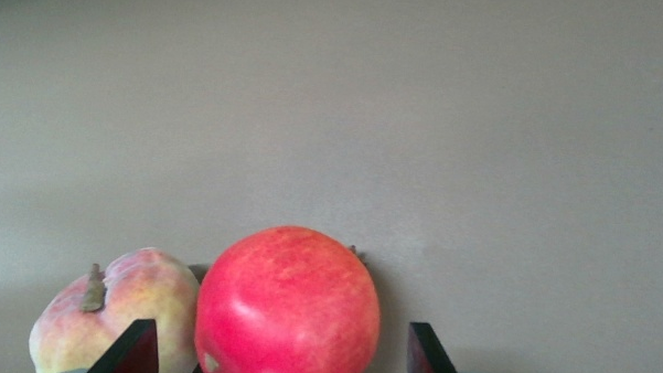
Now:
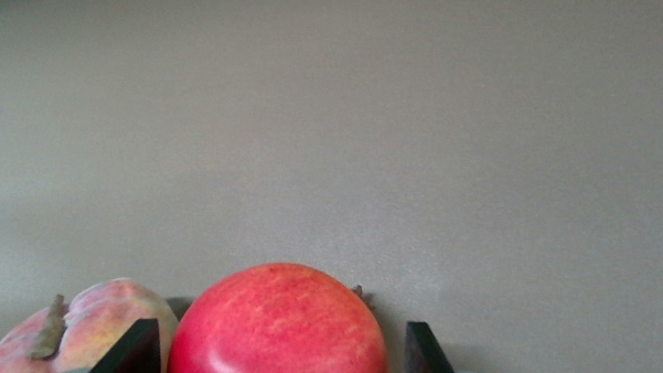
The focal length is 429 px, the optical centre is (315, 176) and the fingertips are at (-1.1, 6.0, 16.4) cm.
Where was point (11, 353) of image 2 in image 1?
[65, 309]
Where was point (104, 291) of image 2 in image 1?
[135, 258]
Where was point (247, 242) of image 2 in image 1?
[254, 214]
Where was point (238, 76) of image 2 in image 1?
[238, 66]
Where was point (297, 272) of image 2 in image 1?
[300, 232]
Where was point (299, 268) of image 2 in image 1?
[302, 230]
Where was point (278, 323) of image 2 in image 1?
[286, 271]
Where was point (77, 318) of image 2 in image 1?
[116, 280]
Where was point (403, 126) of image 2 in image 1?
[388, 107]
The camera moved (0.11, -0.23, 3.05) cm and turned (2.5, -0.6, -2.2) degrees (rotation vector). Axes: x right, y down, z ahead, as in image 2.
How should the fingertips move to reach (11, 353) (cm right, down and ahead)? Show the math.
Same point in image 1: (65, 309)
Lens distortion: small
Corrected for the turn = (65, 309) rotated by (-2.5, 0.6, 2.2) degrees = (62, 319)
Parallax in x = 62 - 11 = 51 px
Pixels from centre = 62 - 315 = -253 px
Depth = (focal length · move right - pixels from centre · move ahead) / parallax = (429 · 0.11 - (-253) · 3.05) / 51 = (47.19 - (-771.65)) / 51 = 818.84 / 51 = 16.1 cm
Right of the camera ≈ -11.6 cm
Down from the camera ≈ 6.8 cm
Offset = (right, down, depth) - fingertips = (-11.6, 6.8, 16.1) - (-1.1, 6.0, 16.4) = (-10.5, 0.8, -0.3) cm
Between the fingers? no
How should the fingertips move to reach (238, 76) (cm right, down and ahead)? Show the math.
Same point in image 1: (238, 66)
Lens distortion: small
Corrected for the turn = (238, 66) rotated by (-2.5, 0.6, 2.2) degrees = (247, 83)
Parallax in x = 247 - 238 = 9 px, too small to triangulate
Estimated depth ≈ 27.1 cm
Right of the camera = (x - centre x) · depth / focal length = (238 - 315) · 27.1 / 429 = -4.9 cm
Down from the camera = (y - centre y) · depth / focal length = (76 - 176) · 27.1 / 429 = -6.3 cm
Offset = (right, down, depth) - fingertips = (-4.9, -6.3, 27.1) - (-1.1, 6.0, 16.4) = (-3.8, -12.3, 10.7) cm
Between the fingers? no
